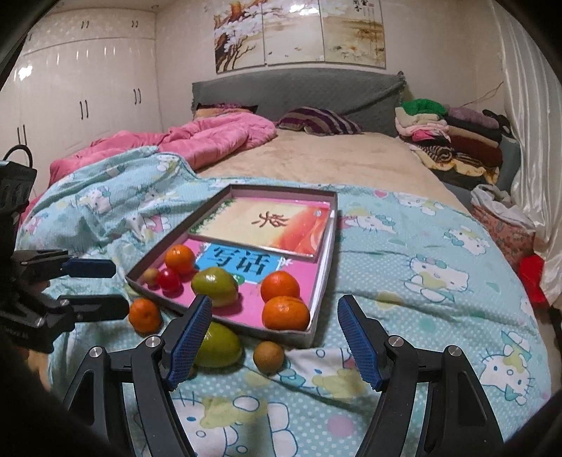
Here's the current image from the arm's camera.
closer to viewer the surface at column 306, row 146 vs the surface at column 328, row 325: The surface at column 328, row 325.
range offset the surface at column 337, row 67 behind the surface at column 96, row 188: 117.6 centimeters.
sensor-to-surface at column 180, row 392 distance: 13.8 centimeters.
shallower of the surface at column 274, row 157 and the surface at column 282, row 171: The surface at column 282, row 171.
